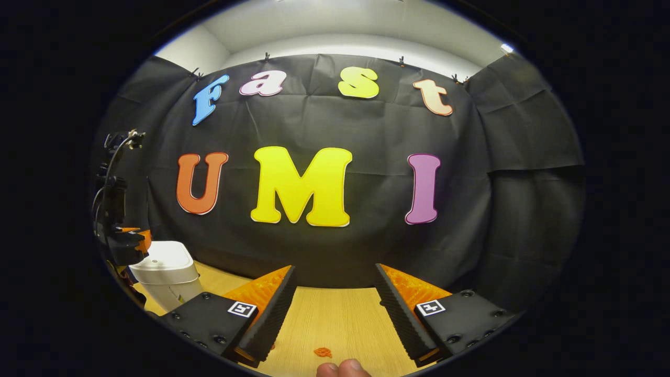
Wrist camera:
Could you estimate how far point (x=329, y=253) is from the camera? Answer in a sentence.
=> It's about 22.5 inches away.
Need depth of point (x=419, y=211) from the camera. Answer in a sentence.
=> The depth is 22.8 inches.
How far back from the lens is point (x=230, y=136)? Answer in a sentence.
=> The depth is 21.5 inches.
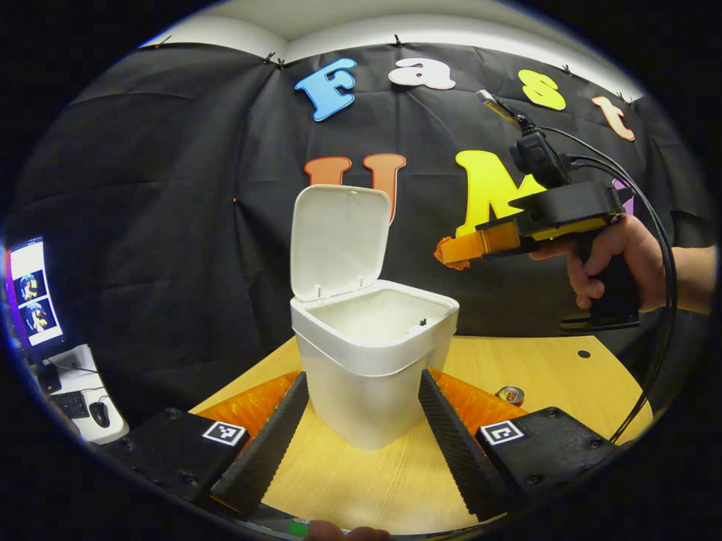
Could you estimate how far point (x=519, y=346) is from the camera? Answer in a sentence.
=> It's about 23.3 inches away.
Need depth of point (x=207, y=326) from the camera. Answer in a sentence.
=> The depth is 27.7 inches.
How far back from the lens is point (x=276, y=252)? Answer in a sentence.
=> The depth is 29.8 inches.
